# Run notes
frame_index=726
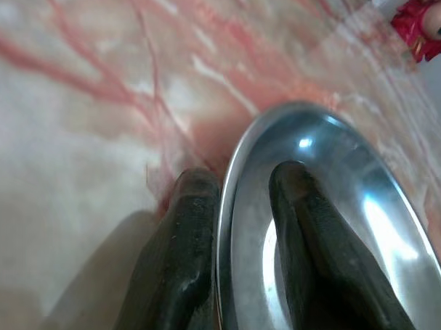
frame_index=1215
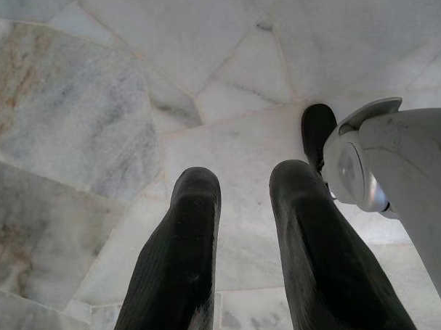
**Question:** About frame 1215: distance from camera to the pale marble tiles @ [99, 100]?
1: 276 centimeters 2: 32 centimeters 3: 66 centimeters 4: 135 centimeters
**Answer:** 3

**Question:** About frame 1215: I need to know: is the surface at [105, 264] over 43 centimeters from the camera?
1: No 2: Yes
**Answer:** 2

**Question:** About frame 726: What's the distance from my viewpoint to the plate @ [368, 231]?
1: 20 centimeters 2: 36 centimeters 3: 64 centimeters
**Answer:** 1

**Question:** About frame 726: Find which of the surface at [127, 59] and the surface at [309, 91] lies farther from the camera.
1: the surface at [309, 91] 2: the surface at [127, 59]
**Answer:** 1

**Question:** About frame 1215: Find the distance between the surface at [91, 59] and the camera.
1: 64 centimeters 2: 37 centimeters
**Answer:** 1

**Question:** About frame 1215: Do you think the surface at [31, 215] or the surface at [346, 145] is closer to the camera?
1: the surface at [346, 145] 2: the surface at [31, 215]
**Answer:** 1

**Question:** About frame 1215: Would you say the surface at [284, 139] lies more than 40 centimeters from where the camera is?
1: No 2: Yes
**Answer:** 2

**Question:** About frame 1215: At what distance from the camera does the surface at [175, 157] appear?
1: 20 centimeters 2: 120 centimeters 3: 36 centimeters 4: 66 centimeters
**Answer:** 4

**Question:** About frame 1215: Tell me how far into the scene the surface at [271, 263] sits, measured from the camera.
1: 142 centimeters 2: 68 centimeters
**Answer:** 2

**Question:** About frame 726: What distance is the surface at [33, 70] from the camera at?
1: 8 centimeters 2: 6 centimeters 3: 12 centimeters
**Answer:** 3

